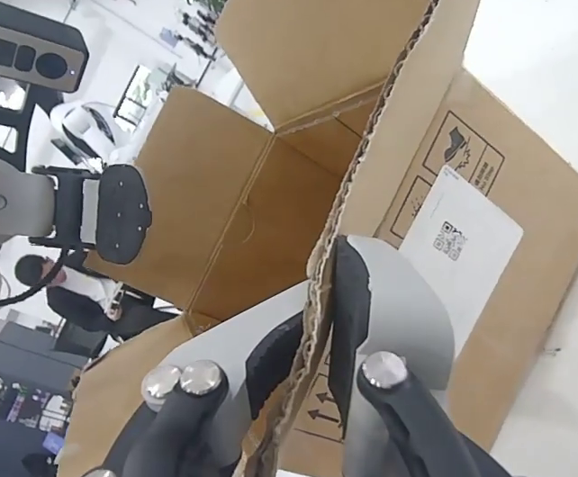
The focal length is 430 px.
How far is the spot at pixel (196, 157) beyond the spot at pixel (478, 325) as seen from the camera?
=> 112 millimetres
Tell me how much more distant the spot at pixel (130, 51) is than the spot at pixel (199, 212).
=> 5964 millimetres
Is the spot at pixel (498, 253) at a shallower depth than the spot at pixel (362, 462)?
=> Nope
